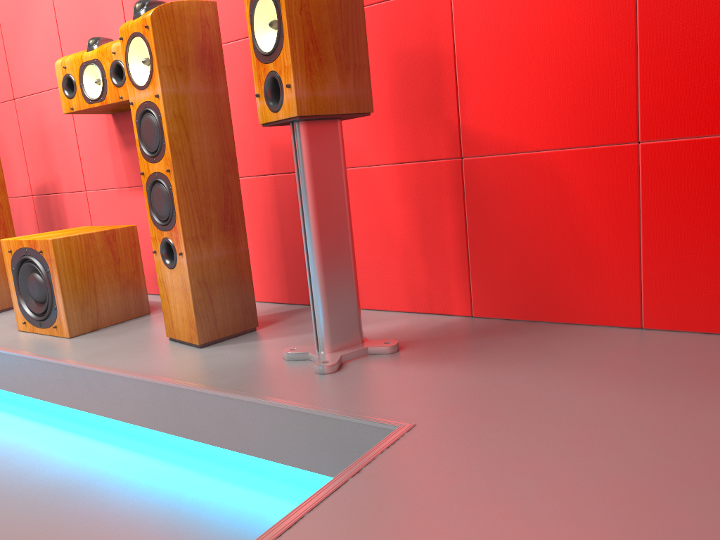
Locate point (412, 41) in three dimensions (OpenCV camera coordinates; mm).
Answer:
(161, -699, 1911)

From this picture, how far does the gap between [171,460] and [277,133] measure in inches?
46.7

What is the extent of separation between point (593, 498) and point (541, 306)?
964 mm

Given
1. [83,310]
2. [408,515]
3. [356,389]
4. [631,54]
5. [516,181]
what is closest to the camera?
[408,515]

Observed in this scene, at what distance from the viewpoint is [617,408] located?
1225mm

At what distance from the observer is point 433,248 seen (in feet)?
6.61

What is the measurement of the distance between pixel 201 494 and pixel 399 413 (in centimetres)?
59

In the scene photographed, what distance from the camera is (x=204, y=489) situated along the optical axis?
1572 millimetres

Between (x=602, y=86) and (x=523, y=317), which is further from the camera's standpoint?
(x=523, y=317)

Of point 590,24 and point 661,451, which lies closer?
point 661,451

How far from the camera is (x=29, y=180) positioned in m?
3.31

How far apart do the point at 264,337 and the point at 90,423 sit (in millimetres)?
669

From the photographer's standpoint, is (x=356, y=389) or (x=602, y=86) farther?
(x=602, y=86)

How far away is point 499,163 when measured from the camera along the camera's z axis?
6.01 feet

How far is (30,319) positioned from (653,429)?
7.06 ft

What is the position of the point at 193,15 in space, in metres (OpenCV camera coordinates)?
(-0.49, -0.76, 1.85)

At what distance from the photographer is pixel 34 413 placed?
7.29 feet

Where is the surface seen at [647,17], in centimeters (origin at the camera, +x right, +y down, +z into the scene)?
(71, -62, 154)

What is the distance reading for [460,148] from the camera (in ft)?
6.21

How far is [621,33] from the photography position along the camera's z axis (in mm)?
1583

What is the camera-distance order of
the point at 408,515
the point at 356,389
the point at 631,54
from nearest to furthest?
the point at 408,515 → the point at 356,389 → the point at 631,54

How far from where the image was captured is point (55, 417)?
2.17 metres

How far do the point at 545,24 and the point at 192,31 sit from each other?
1.01 m
